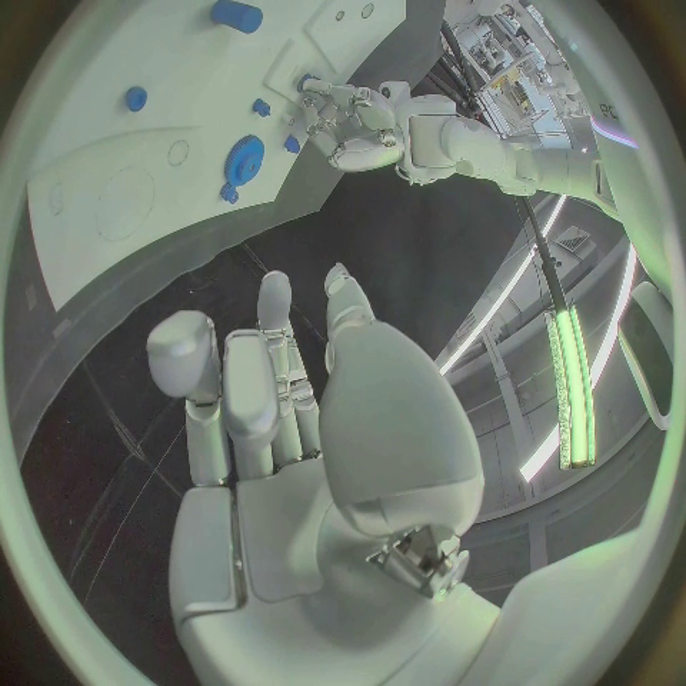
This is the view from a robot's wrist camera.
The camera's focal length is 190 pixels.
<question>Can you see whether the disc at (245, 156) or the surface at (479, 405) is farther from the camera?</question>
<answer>The surface at (479, 405).</answer>
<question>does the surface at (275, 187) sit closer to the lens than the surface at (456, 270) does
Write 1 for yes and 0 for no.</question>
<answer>1</answer>
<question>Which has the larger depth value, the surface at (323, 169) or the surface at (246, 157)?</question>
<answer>The surface at (323, 169).</answer>
